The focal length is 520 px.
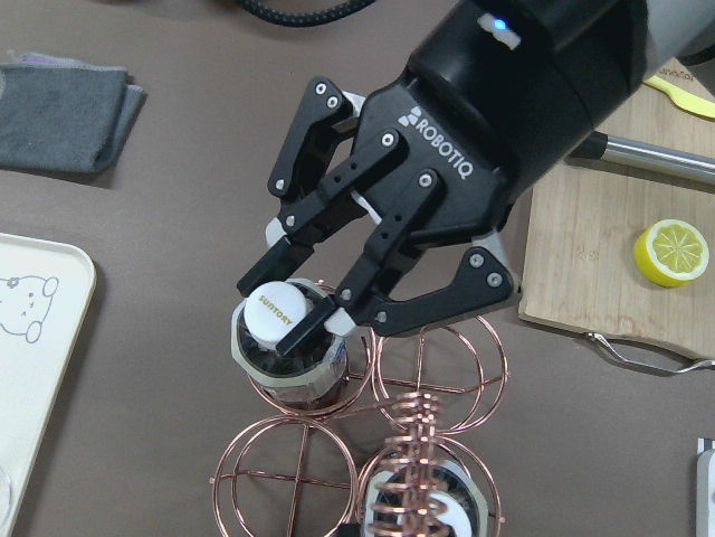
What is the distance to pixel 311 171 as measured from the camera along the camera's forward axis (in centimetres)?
24.9

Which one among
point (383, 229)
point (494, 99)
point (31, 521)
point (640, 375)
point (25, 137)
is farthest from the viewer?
point (25, 137)

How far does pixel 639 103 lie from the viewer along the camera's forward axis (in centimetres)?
55.0

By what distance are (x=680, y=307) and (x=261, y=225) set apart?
1.288 ft

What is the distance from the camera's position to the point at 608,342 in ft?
1.533

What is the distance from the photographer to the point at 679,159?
0.500m

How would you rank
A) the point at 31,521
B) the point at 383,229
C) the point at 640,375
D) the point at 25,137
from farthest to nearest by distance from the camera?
the point at 25,137, the point at 640,375, the point at 31,521, the point at 383,229

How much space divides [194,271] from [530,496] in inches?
13.53

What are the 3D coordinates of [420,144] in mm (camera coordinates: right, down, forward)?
(26, -52, 214)

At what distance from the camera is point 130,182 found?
19.55 inches

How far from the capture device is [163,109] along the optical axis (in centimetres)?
52.5

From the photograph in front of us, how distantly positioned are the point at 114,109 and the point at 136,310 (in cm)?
20.7

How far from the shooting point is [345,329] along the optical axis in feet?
0.731

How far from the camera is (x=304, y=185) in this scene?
24.7 cm

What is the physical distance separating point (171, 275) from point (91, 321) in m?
0.077

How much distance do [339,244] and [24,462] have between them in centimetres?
31.3

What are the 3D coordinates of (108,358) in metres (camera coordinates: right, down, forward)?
(-0.212, 0.074, 0.441)

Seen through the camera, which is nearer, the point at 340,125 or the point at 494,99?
the point at 494,99

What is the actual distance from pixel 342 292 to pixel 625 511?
35.5 centimetres

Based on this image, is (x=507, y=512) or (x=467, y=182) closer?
(x=467, y=182)

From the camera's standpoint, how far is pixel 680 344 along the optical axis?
18.14 inches

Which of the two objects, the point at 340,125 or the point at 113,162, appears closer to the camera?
the point at 340,125

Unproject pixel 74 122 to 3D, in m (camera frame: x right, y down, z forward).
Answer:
(-0.275, -0.145, 0.503)
